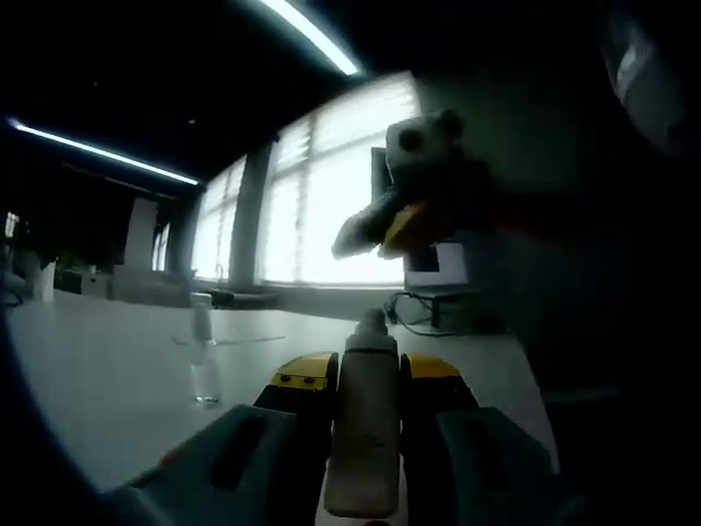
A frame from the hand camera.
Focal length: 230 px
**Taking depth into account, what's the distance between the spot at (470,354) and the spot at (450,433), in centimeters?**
43.1 cm

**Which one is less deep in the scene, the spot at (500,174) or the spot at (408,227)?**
the spot at (408,227)

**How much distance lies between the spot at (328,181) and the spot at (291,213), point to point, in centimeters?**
46.9 cm

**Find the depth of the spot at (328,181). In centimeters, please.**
191.3 cm

